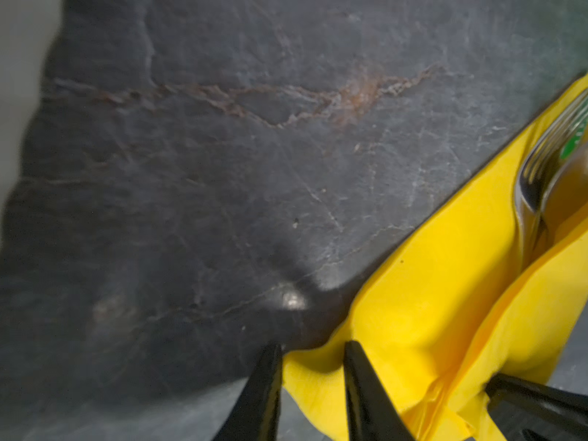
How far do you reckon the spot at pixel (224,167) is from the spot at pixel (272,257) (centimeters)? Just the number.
3.3
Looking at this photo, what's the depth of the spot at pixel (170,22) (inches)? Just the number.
2.5
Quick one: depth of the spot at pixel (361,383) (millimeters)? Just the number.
72
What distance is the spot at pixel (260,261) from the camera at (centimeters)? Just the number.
8.7
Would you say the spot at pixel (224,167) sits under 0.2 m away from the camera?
yep
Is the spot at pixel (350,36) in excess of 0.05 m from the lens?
yep
